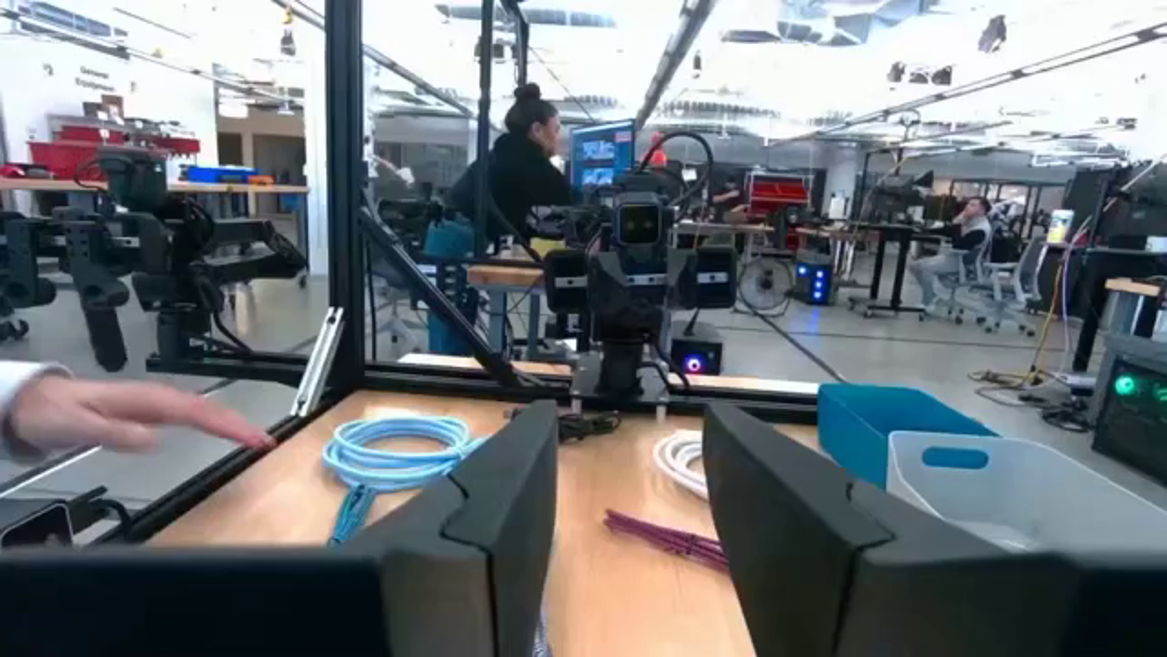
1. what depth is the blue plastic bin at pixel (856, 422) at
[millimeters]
The camera is 604mm from the blue plastic bin at pixel (856, 422).
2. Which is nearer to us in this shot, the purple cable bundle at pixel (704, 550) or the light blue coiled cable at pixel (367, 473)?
It's the purple cable bundle.
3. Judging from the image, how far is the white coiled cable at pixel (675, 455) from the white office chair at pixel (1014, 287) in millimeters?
I get 5337mm.
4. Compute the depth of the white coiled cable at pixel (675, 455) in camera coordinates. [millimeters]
Roughly 621mm.
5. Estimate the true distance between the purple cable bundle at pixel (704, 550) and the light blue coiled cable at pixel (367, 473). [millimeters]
About 298mm, straight-line.
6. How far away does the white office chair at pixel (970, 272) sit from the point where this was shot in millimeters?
Close to 5021mm.
